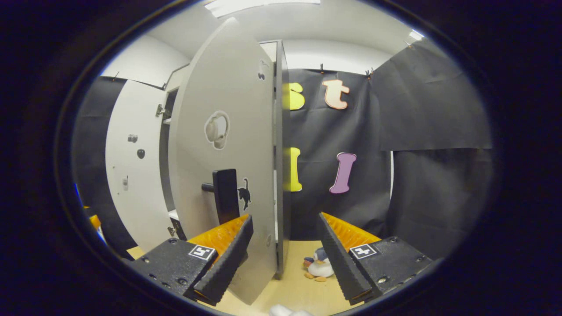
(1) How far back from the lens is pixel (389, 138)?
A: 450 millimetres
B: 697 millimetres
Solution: B
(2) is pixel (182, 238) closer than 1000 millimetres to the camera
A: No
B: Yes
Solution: B
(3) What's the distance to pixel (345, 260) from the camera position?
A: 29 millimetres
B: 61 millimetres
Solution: B
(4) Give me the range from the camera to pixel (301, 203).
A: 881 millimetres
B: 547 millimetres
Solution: A
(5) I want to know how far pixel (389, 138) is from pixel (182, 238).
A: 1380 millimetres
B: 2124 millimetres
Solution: A
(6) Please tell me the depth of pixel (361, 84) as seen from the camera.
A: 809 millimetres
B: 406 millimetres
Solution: A
